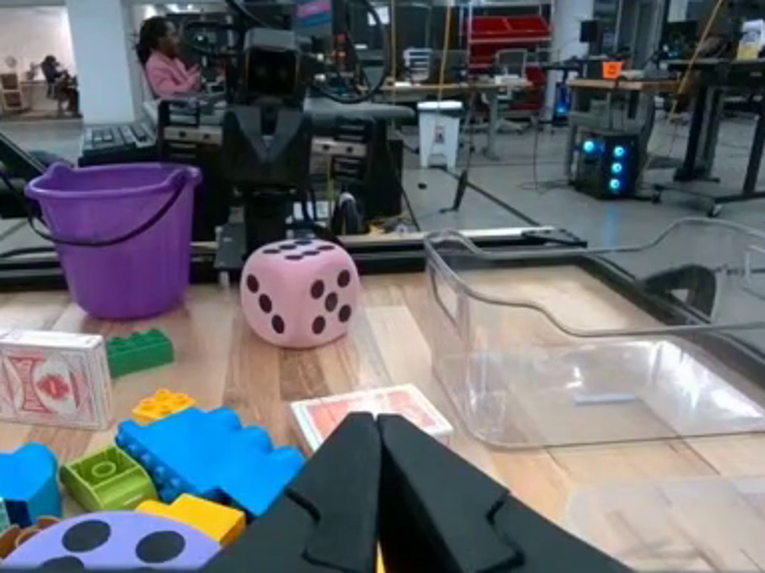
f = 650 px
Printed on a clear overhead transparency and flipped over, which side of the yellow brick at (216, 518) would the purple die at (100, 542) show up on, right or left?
Right
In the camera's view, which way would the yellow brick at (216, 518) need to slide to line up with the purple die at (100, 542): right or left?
Left
